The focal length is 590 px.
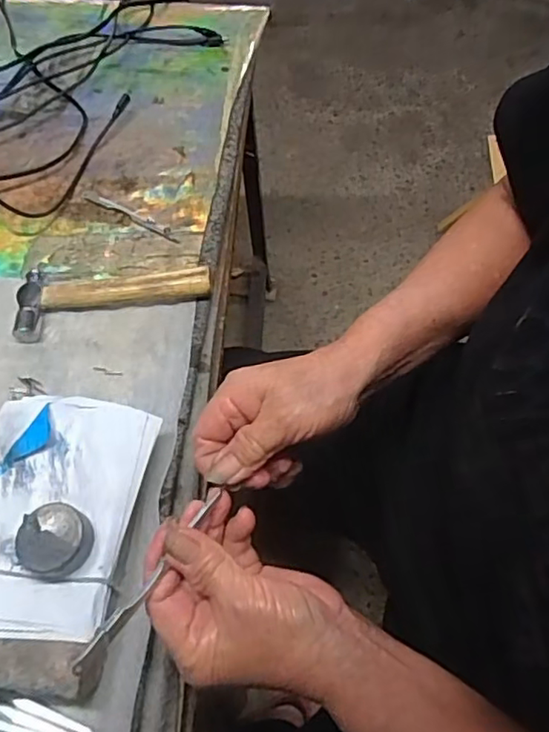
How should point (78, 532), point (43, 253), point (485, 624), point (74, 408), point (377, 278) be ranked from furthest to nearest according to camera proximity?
point (377, 278) → point (43, 253) → point (74, 408) → point (78, 532) → point (485, 624)

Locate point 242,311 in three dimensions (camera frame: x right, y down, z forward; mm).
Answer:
(-59, -105, 1091)

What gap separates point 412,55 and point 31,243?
3.754ft

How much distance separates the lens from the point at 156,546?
0.312m

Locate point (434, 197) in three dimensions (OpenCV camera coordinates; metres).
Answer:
(0.321, -0.339, 1.142)

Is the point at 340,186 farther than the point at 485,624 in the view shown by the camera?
Yes

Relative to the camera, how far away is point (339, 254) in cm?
112.8

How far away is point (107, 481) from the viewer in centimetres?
38.7

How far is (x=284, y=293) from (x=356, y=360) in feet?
2.558

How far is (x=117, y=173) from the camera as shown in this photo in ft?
1.806

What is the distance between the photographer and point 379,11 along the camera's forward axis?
1.395m

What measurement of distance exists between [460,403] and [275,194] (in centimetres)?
97.2

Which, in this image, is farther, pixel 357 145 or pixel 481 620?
pixel 357 145

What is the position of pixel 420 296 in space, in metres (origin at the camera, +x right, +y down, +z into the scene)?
(0.092, -0.044, 0.364)

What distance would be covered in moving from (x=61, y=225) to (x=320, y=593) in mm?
389

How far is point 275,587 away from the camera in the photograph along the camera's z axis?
1.005 feet

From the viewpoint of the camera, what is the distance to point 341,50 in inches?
53.12

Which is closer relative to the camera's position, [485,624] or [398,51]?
[485,624]

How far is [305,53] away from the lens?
1338 millimetres

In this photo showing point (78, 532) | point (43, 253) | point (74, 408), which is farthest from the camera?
point (43, 253)

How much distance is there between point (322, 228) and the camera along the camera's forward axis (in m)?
1.149

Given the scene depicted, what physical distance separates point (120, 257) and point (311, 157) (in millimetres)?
831

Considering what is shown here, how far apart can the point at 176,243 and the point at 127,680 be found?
0.326 meters
